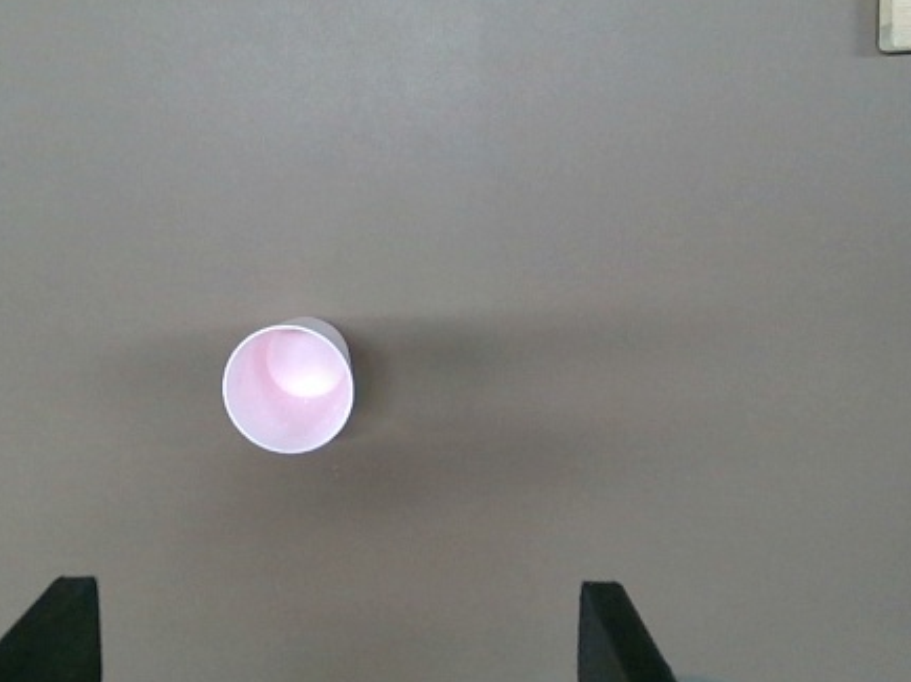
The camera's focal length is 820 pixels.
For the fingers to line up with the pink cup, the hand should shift 0.06 m to the left.
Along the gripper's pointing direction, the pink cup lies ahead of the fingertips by 0.38 m.
